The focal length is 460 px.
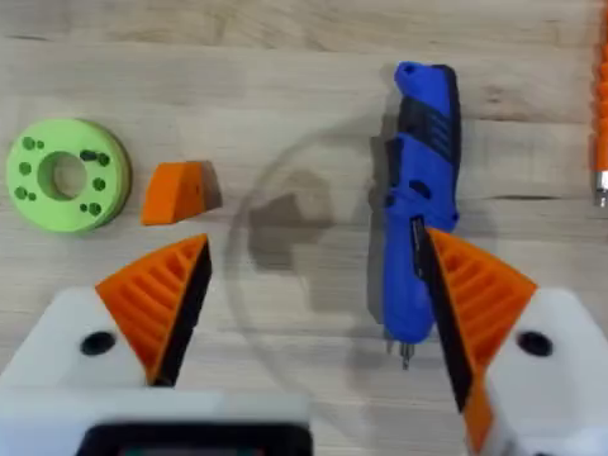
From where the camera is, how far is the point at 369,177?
1.209 ft

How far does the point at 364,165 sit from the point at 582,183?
6.82 inches

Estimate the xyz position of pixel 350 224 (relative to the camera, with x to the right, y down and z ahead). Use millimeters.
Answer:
(37, -3, 373)

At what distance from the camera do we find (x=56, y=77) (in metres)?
0.362

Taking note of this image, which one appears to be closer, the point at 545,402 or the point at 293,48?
the point at 545,402

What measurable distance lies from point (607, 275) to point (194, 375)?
34.8cm

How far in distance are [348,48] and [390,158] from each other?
0.306ft

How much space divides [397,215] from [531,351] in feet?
0.722

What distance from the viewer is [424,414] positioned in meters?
0.391

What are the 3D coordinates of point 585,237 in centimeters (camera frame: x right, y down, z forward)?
(22.6, 0.8, 37.2)

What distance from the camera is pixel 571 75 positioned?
357 mm

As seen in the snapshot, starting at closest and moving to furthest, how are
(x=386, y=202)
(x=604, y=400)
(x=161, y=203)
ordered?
(x=604, y=400) < (x=161, y=203) < (x=386, y=202)

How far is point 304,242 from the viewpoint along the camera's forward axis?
14.78 inches

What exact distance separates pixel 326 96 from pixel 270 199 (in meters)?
0.092

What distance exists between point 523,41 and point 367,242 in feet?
0.644

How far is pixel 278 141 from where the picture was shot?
0.366m

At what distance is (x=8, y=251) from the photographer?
0.380 metres

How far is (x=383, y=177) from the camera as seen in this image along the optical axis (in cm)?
36.8

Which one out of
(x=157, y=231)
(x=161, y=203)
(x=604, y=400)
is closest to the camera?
(x=604, y=400)

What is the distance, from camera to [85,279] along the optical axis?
0.383 m

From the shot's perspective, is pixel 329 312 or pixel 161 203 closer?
pixel 161 203

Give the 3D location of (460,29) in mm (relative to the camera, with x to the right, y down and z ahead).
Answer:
(120, -153, 354)

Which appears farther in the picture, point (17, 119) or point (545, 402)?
point (17, 119)
